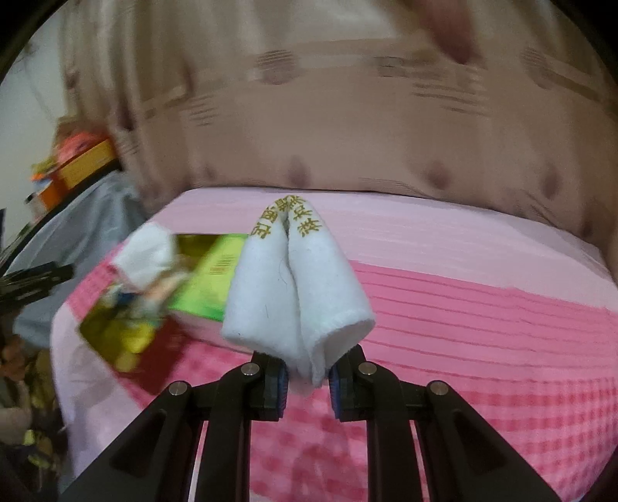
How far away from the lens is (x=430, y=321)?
0.232m

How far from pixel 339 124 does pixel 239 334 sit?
44.1cm

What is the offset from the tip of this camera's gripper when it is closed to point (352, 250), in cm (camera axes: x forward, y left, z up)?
(21.2, -6.4, 5.2)

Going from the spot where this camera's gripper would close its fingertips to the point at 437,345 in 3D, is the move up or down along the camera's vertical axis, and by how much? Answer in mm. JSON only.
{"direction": "down", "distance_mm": 50}

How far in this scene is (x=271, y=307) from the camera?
0.248 ft

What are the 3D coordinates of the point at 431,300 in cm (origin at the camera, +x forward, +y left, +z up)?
(25.3, -14.8, -4.6)

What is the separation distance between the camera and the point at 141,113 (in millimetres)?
457

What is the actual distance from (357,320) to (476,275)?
296 millimetres

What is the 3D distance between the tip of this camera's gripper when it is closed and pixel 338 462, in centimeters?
12.8

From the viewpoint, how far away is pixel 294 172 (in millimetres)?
491

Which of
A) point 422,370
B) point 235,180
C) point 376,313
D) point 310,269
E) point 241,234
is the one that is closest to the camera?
point 310,269

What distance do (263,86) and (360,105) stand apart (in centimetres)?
20.5

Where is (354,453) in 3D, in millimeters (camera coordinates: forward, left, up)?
(144, -38, -156)

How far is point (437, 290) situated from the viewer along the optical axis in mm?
262

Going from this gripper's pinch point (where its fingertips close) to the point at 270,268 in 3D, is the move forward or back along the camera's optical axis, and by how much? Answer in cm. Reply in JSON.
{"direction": "back", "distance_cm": 4.9}

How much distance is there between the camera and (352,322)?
0.065 m

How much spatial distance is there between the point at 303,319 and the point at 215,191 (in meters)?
0.640

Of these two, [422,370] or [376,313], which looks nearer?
[422,370]

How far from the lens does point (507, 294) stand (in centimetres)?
23.0

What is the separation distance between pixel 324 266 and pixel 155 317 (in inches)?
9.57

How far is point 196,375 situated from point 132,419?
0.107 meters

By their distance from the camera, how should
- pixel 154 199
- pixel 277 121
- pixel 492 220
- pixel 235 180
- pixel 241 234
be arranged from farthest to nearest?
pixel 154 199
pixel 235 180
pixel 277 121
pixel 492 220
pixel 241 234

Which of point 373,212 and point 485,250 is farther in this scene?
point 373,212

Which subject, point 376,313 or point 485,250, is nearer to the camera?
point 376,313

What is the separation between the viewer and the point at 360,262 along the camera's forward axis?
321 millimetres

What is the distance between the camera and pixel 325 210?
0.439 meters

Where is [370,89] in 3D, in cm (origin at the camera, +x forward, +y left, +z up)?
(33.3, -11.3, 31.0)
